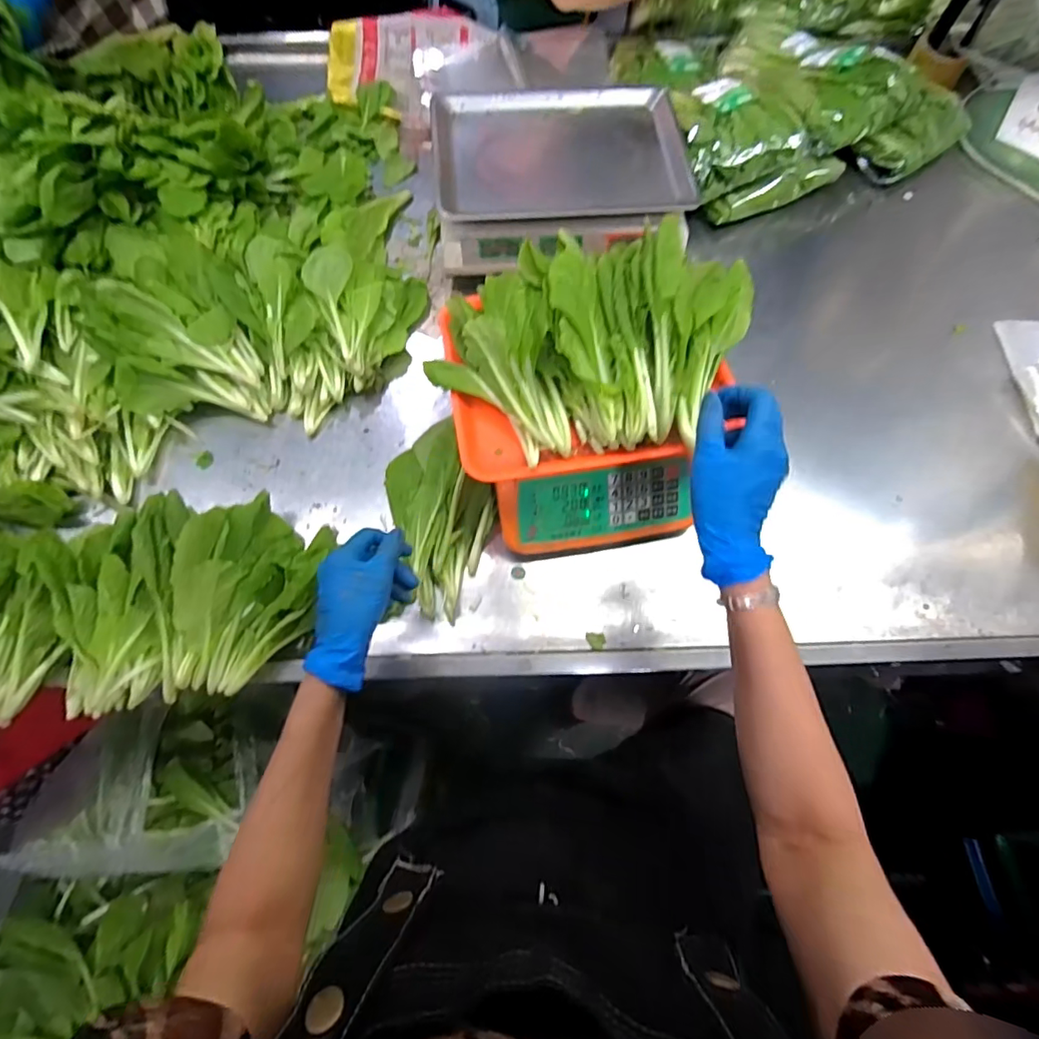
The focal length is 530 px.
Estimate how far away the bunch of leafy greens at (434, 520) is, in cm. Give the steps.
Edge pixels: (406, 449), (456, 619)
Real span ~ 19.9 cm
Span in pixels = sqrt((456 - 406)**2 + (619 - 449)**2) = 177 px
Depth = focal length * real span / span in pixels = 530 * 19.9 / 177 = 59.6 cm
